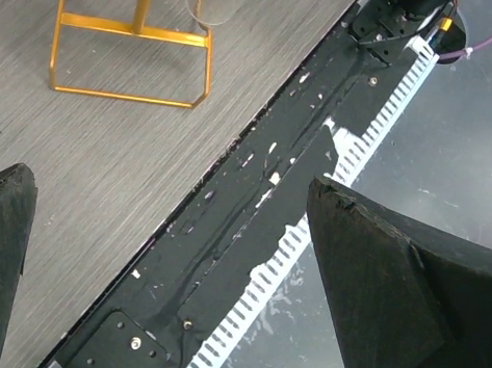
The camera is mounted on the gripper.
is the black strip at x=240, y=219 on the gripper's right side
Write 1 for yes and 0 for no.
1
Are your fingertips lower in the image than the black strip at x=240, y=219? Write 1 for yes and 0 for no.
0.
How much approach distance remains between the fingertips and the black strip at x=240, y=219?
14.6 cm or so.
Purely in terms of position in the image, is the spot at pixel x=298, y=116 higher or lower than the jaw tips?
The spot at pixel x=298, y=116 is higher in the image.
